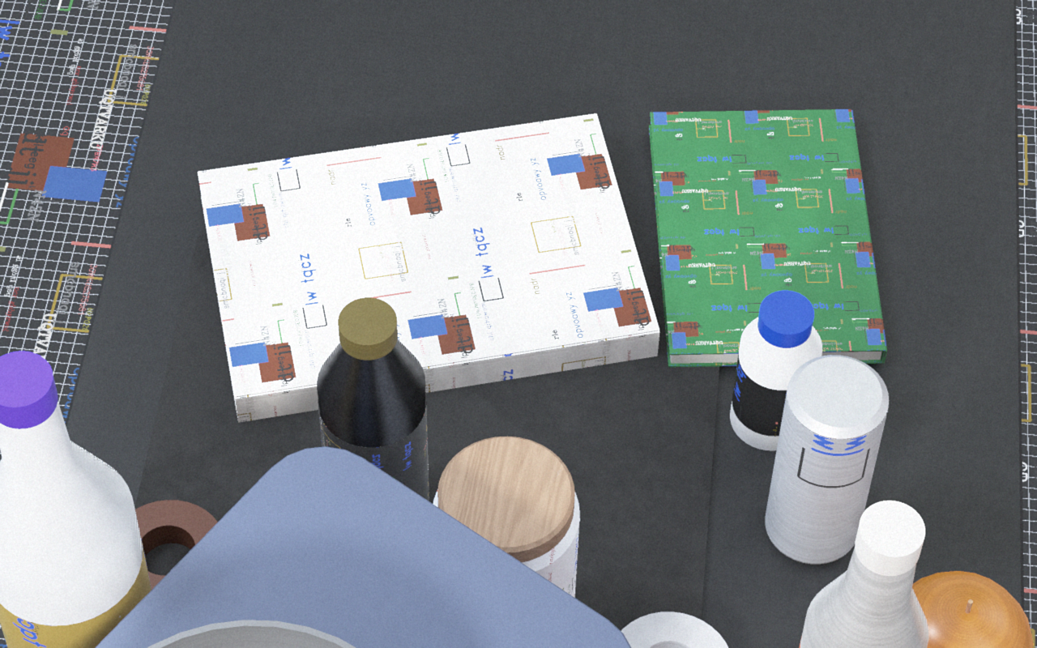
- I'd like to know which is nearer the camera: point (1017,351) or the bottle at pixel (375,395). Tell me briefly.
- Looks like the bottle at pixel (375,395).
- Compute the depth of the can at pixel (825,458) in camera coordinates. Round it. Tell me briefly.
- The can at pixel (825,458) sits about 1.3 m away.
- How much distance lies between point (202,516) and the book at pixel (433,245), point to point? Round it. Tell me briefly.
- roughly 0.2 m
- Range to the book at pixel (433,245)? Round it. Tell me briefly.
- I'd say 1.5 m.
